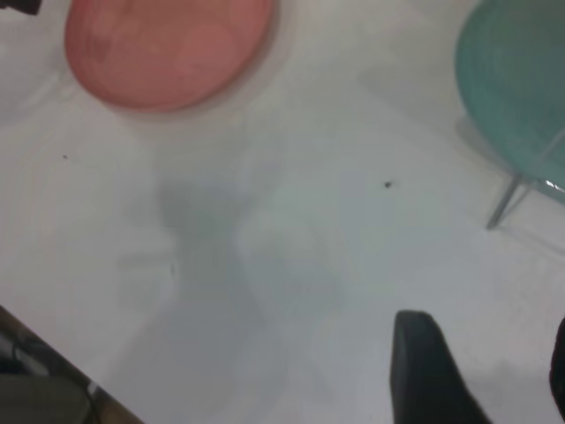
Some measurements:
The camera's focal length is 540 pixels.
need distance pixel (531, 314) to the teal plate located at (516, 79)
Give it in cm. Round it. 15
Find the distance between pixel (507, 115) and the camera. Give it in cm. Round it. 34
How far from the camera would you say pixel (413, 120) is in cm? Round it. 42
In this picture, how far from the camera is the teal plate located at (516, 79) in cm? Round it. 32
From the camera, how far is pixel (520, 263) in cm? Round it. 36
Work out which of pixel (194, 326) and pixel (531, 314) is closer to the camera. pixel (531, 314)
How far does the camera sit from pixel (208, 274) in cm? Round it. 42
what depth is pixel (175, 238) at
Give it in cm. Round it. 44
